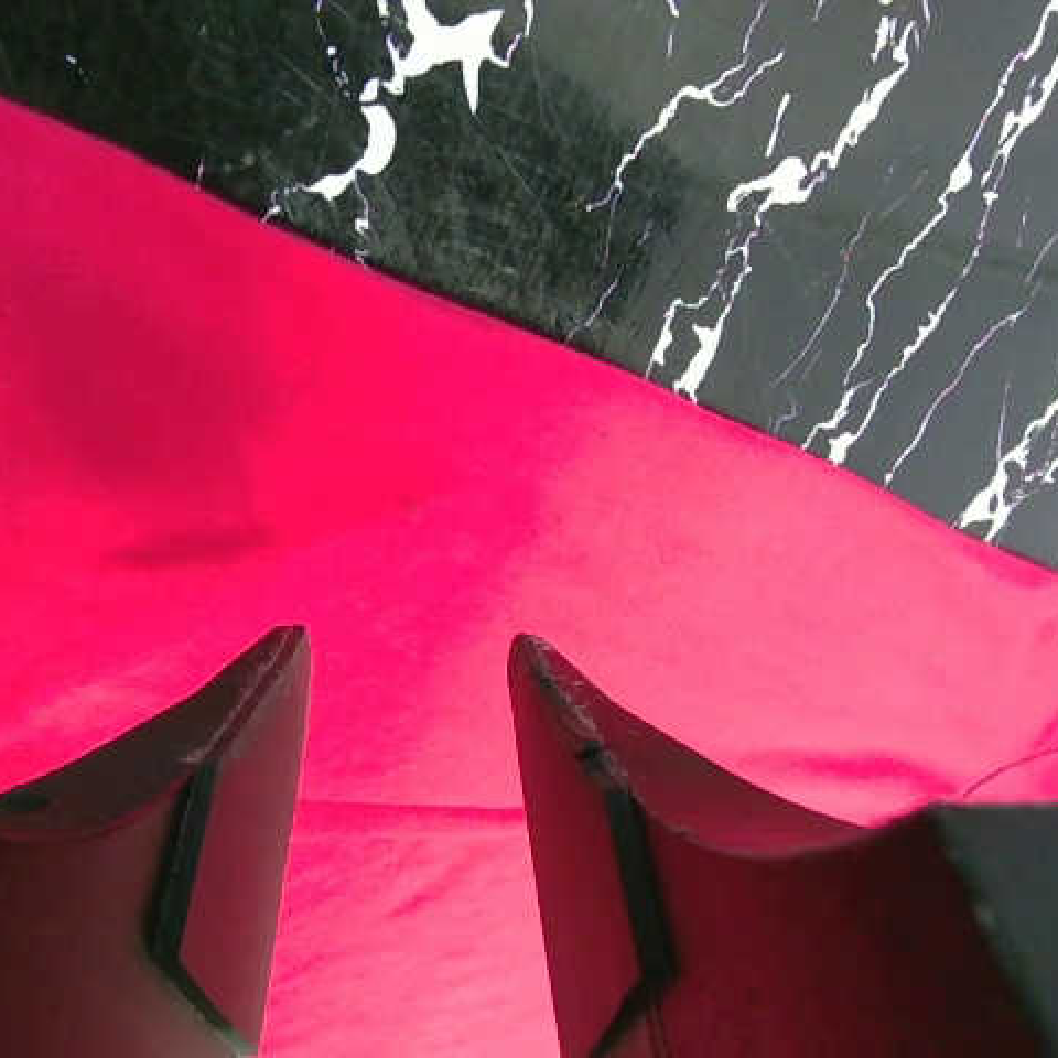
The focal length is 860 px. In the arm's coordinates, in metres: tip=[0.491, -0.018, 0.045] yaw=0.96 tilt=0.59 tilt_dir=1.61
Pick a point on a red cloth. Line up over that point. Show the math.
Red cloth: pixel (375, 488)
Going straight down, the gripper lands at: (349, 577)
Gap right in the picture ≈ 0.005 m
Gap up in the picture ≈ 0.018 m
Picture right, in the arm's axes = (cos(yaw), sin(yaw)) = (cos(0.96), sin(0.96)) = (0.574, 0.819)
Picture up, in the arm's axes = (-sin(yaw), cos(yaw)) = (-0.819, 0.574)
Move = gap right * picture right + gap up * picture up = 0.005 * (0.574, 0.819) + 0.018 * (-0.819, 0.574) = (-0.012, 0.014) m
Goal = tip + move = (0.491, -0.018) + (-0.012, 0.014) = (0.479, -0.004) m
Length of the move = sqrt((-0.012)^2 + 0.014^2) = 0.018 m
Lined up already (within 0.02 m)? 0.018 < 0.02, so yes
